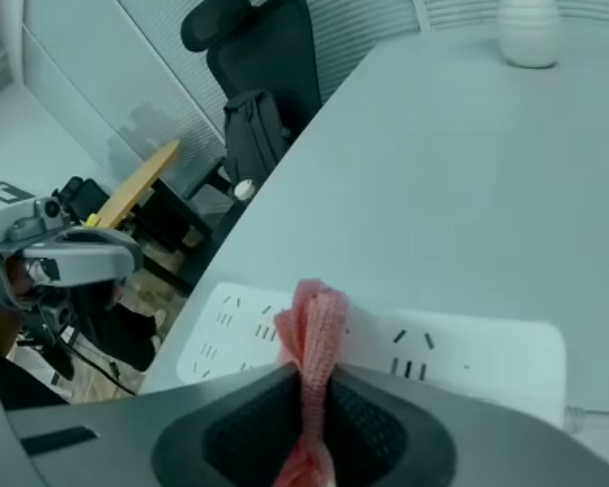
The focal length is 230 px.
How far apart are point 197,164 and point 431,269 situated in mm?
1806

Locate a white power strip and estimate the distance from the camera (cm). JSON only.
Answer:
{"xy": [445, 348], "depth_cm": 9.1}

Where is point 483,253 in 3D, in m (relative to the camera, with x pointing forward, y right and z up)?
(0.127, 0.113, -0.006)

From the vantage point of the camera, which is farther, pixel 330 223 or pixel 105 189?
pixel 105 189

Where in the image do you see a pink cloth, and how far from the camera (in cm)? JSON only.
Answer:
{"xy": [316, 342], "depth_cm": 9.3}

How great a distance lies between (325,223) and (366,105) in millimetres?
248

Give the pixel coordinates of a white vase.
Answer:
(523, 2)

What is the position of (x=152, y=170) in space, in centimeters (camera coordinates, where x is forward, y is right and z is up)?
(109.0, -78.8, 37.7)

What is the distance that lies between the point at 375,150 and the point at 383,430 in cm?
25.5

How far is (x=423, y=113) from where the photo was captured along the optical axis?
25.2 centimetres

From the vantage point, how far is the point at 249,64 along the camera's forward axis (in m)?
0.724

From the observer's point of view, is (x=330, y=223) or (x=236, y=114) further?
(x=236, y=114)

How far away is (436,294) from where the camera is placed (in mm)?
129

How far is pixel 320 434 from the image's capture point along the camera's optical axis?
0.093 m

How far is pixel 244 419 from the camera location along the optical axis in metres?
0.065

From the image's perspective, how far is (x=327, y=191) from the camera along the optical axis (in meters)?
0.243

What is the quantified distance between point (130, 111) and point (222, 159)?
114.1cm

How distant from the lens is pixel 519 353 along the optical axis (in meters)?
0.073

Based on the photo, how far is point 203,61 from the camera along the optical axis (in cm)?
89.1

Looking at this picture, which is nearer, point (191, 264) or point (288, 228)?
point (288, 228)
